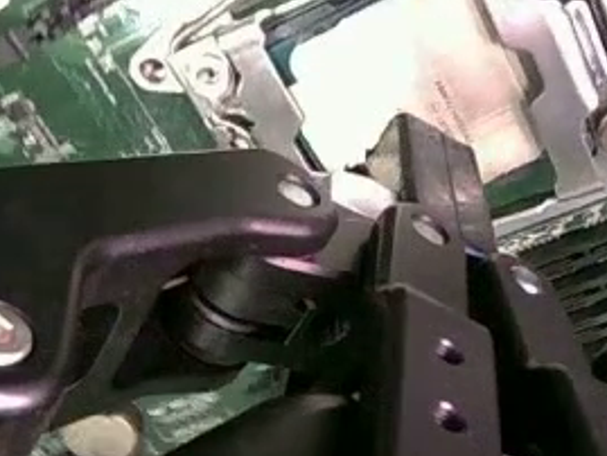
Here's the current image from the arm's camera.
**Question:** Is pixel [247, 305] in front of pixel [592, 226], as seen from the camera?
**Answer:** Yes

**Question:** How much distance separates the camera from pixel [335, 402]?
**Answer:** 0.091 meters

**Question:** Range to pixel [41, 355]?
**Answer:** 0.075 meters

